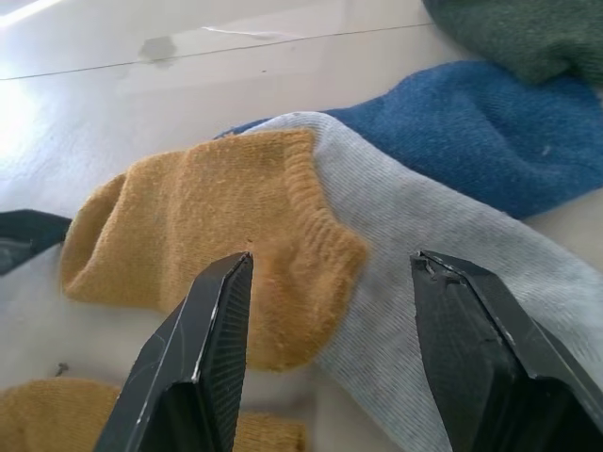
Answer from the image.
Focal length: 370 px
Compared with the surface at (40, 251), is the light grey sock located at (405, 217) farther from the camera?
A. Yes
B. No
B
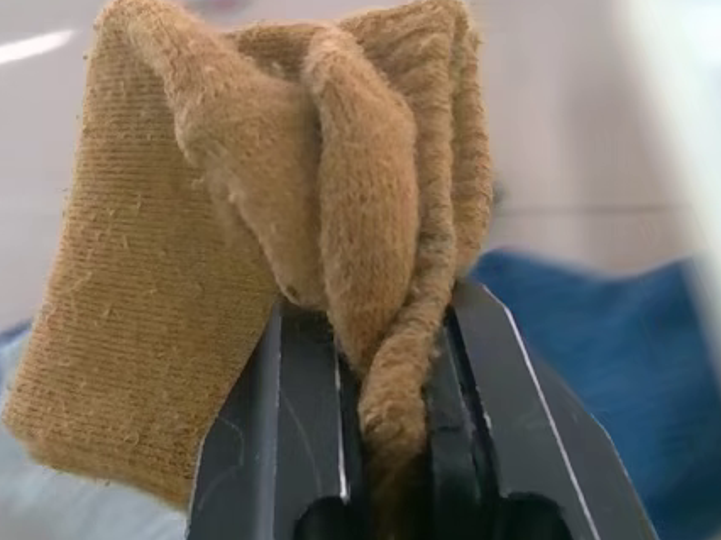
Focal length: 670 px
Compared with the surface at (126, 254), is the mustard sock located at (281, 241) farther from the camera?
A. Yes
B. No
B
